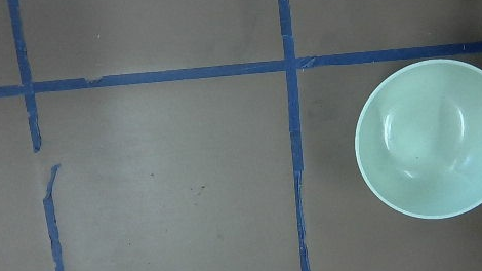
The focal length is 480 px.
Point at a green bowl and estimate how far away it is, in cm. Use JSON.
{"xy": [436, 133], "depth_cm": 44.8}
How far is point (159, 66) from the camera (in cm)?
44.3
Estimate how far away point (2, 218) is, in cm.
46.9
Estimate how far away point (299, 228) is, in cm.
47.0
